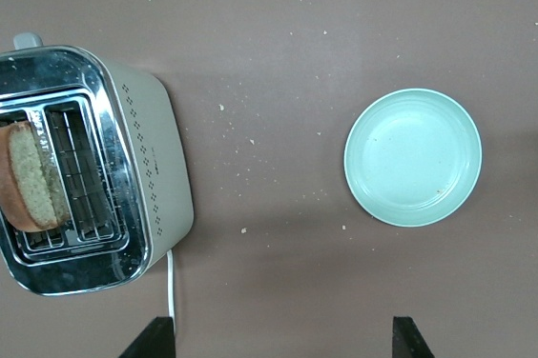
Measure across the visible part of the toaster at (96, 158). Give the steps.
True span ~ 23.6 cm
Edge pixels: (96, 56), (96, 289)
Span in pixels = 289 - 56 = 233 px
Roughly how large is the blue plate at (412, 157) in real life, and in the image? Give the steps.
True span ~ 19.9 cm
Edge pixels: (413, 89), (413, 226)
Span in pixels = 226 - 89 = 137 px
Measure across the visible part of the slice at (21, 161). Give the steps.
True span ~ 10.1 cm
Edge pixels: (11, 124), (40, 230)
Span in pixels = sqrt((40 - 11)**2 + (230 - 124)**2) = 110 px
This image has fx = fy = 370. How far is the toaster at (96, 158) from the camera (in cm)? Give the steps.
Depth = focal length * true span / span in pixels = 370 * 23.6 / 233 = 37.5 cm
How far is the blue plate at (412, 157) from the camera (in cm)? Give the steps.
Depth = focal length * true span / span in pixels = 370 * 19.9 / 137 = 53.7 cm
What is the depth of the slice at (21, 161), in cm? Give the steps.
Depth = focal length * true span / span in pixels = 370 * 10.1 / 110 = 34.0 cm
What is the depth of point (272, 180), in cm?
55.1
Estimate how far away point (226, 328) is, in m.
0.586
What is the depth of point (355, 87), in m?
0.534
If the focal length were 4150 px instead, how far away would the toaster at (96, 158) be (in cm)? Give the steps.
Depth = focal length * true span / span in pixels = 4150 * 23.6 / 233 = 420.3 cm
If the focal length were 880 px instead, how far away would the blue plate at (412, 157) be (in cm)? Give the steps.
Depth = focal length * true span / span in pixels = 880 * 19.9 / 137 = 127.8 cm
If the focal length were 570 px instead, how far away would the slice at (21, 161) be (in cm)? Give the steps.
Depth = focal length * true span / span in pixels = 570 * 10.1 / 110 = 52.3 cm
